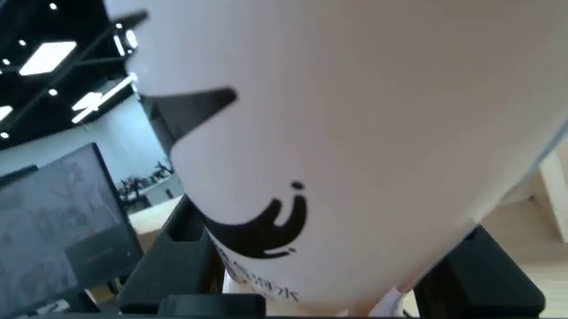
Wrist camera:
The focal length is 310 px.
The surface at (x=32, y=10) lies at roughly 242.3 centimeters from the camera.
The surface at (x=71, y=300) lies at roughly 71.6 centimeters from the camera.
The scene depth at the surface at (x=71, y=207) is 66.5 centimeters.
As for the surface at (x=208, y=282) and the surface at (x=312, y=98), the farther away is the surface at (x=208, y=282).
The distance from the camera to the surface at (x=128, y=267) is 65.3 centimeters.
In camera coordinates, the surface at (x=510, y=269) has a depth of 7.2 centimeters.
